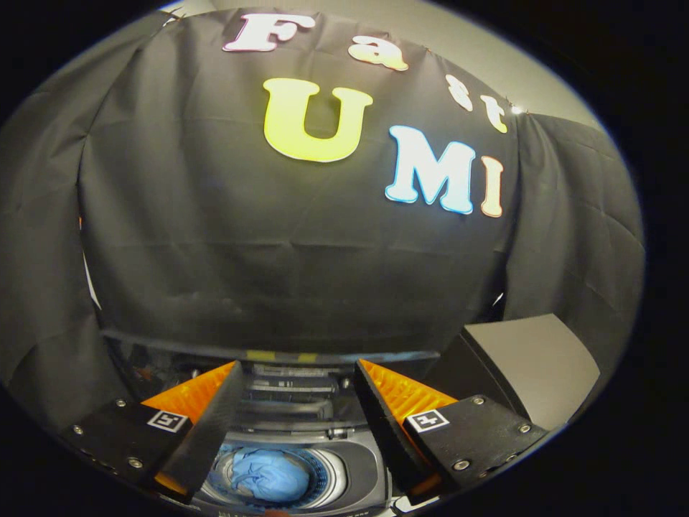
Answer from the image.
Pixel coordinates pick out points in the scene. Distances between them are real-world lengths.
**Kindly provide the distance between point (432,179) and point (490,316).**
approx. 874 millimeters

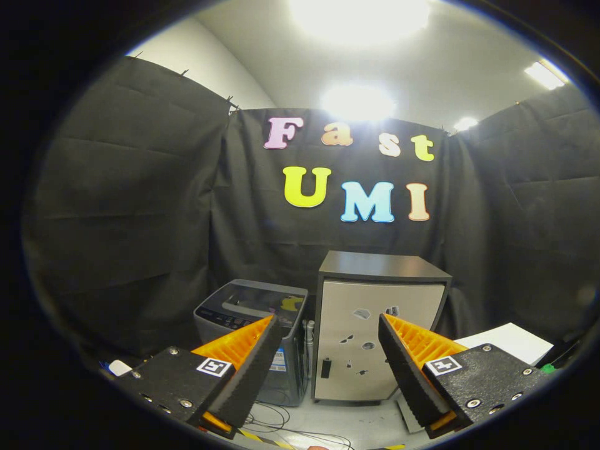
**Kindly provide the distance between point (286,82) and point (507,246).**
approx. 3032 millimeters

